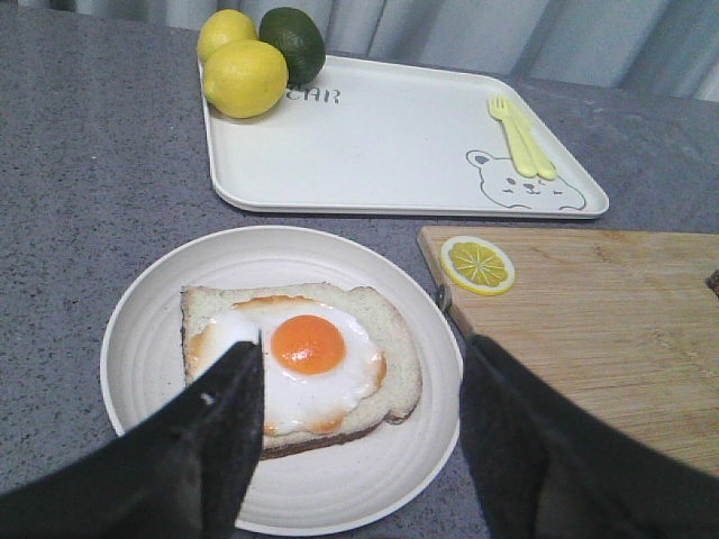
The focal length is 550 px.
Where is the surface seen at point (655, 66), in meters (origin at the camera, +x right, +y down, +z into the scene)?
(0.448, -0.270, 0.843)

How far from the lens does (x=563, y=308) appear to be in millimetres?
402

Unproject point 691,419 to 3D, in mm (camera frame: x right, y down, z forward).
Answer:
(210, 111, 353)

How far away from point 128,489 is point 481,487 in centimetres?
6.2

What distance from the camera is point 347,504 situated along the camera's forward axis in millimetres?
269

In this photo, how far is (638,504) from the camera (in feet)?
0.20

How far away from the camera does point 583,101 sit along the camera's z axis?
74.7cm

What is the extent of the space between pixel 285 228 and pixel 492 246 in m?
0.16

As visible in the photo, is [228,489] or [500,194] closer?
[228,489]

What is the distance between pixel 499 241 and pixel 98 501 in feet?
1.32

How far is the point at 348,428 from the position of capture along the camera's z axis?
11.40 inches

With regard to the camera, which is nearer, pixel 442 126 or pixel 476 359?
pixel 476 359

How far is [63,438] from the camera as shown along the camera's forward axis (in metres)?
0.27

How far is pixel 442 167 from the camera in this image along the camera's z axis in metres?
0.53

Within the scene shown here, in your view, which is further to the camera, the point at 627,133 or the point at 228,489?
the point at 627,133

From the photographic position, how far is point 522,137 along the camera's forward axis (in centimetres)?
60.6

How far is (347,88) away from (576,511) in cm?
57.1

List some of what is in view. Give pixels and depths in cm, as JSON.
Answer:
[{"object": "tray", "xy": [382, 145], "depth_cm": 53.2}, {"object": "sandwich", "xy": [300, 362], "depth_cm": 30.1}]
